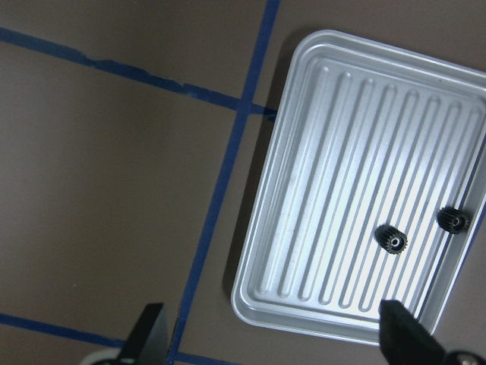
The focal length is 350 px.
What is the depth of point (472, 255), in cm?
33.3
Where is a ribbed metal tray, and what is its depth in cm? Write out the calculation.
Location: (377, 144)
Edge pixels: (334, 337), (408, 52)
Apparent size = √((408 − 334)² + (337 − 52)²) = 294 px
Real size ≈ 26.0 cm
Depth = focal length × real size / apparent size = 350 × 26.0 / 294 = 31.0 cm
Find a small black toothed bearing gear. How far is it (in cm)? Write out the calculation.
Location: (390, 239)
Edge pixels: (384, 248), (397, 228)
Apparent size = √((397 − 384)² + (248 − 228)²) = 24 px
Real size ≈ 2.2 cm
Depth = focal length × real size / apparent size = 350 × 2.2 / 24 = 32.1 cm
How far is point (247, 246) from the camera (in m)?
0.308
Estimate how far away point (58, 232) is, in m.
0.305
